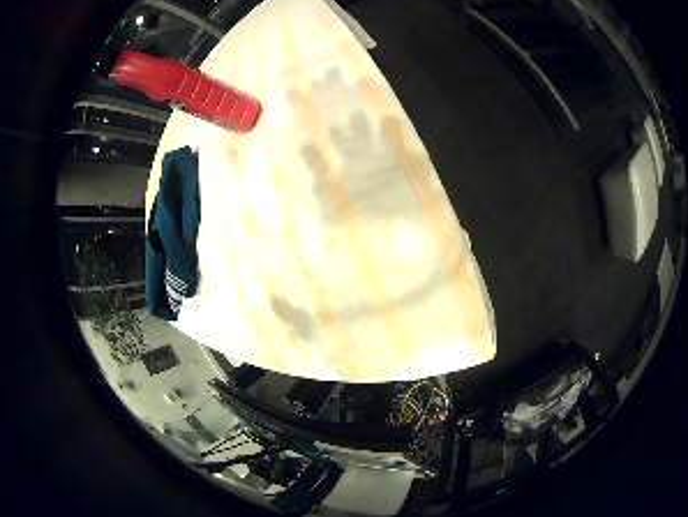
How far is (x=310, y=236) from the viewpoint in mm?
163

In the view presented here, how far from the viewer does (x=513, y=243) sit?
28.1 cm

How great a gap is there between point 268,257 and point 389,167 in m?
0.16

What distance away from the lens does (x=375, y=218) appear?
13.3 cm

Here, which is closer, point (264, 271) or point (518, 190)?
point (264, 271)

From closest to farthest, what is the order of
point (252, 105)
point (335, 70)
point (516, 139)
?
point (335, 70) < point (252, 105) < point (516, 139)

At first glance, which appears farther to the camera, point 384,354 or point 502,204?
point 502,204

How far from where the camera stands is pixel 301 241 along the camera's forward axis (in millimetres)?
169

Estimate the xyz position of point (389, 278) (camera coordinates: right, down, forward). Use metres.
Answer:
(0.036, 0.017, 0.141)

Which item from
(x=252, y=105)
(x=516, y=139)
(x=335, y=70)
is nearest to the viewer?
(x=335, y=70)

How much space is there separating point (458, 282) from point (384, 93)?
0.17 meters

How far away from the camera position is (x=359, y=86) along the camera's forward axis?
0.11 meters

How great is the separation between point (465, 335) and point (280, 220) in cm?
20.4

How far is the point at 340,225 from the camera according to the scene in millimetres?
147

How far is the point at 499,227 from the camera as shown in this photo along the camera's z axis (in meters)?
0.29

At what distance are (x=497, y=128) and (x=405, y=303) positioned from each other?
45.5 cm

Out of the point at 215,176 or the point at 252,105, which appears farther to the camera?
the point at 215,176

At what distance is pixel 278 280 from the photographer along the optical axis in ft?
0.64

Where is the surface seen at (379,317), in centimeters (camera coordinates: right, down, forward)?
(3.0, 5.3, 15.4)

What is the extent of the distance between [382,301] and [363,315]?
23mm

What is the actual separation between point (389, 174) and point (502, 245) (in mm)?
365

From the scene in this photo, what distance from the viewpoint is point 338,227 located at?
0.15 m

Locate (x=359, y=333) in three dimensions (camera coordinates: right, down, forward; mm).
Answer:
(13, 73, 167)
